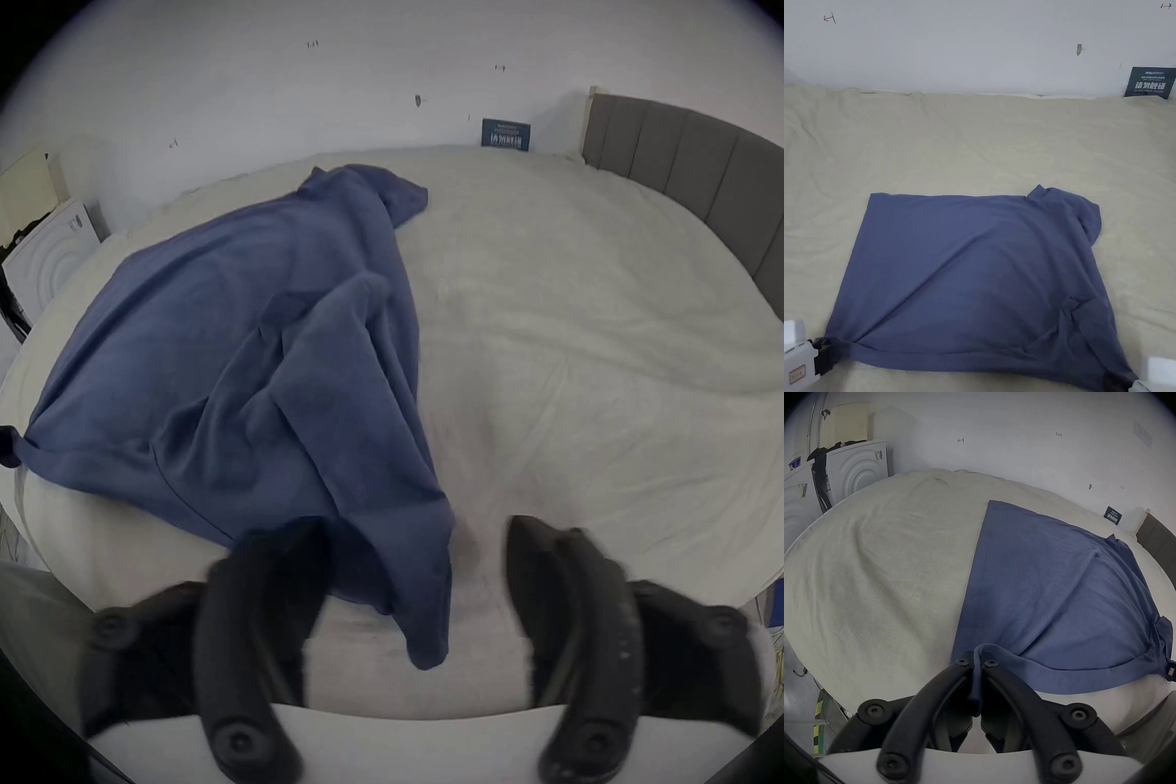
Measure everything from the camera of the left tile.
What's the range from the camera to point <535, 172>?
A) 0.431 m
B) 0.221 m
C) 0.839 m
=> A
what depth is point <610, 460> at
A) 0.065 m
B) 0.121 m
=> B
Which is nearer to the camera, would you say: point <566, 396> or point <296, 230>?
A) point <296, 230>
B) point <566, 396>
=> B
